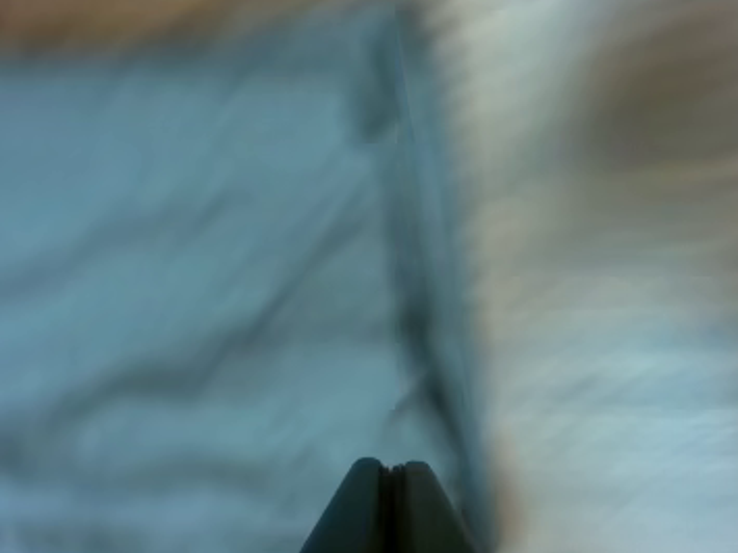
depth of the spot at pixel column 618, row 265
Answer in mm. Answer in JSON.
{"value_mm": 226}
what is distance of the spot at pixel column 165, row 400 to the camera
Answer in mm. Answer in JSON.
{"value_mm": 332}
Camera distance of the spot at pixel column 25, row 44 in mm? Answer in JSON.
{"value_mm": 276}
i need the depth for the spot at pixel column 379, row 183
Answer in mm. Answer in JSON.
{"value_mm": 245}
Let me know the depth of the spot at pixel column 720, row 335. Answer in mm. Answer in JSON.
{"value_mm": 223}
The spot at pixel column 730, row 262 is how far from the camera in mm? Answer in JSON.
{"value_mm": 212}
Quick one: depth of the spot at pixel column 420, row 146 in mm? Answer in JSON.
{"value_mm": 234}
